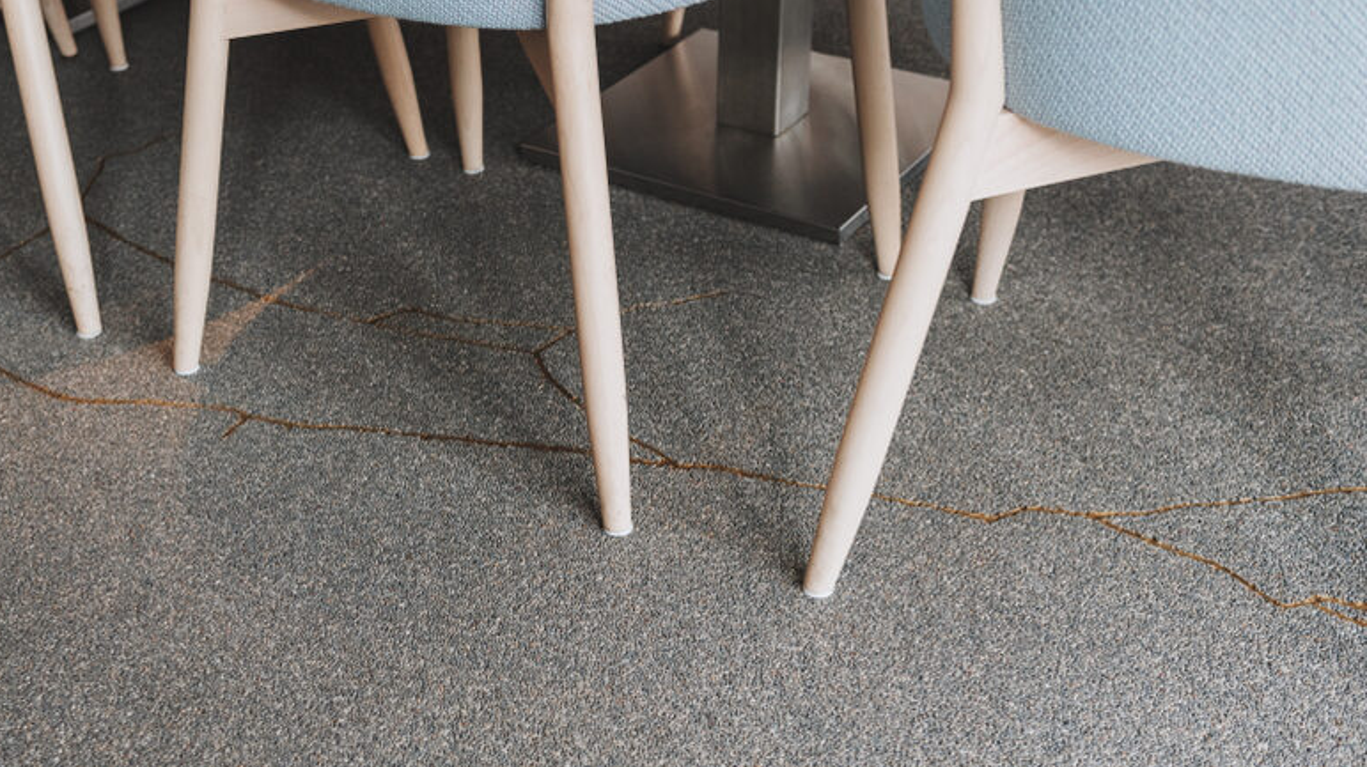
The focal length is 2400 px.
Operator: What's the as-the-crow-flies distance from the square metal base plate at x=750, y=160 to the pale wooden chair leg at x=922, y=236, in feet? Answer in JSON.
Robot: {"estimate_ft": 2.5}
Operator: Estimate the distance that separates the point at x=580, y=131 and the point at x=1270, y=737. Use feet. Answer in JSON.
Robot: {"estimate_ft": 2.2}
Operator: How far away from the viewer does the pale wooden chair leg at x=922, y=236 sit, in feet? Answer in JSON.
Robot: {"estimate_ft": 5.7}
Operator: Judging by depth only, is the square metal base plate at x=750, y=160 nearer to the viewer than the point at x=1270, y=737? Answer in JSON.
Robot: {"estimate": false}
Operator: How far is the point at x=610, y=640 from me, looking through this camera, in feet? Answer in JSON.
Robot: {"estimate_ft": 6.1}
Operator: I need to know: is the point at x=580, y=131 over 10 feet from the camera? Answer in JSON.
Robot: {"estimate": false}
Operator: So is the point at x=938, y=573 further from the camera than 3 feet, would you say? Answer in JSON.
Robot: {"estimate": true}
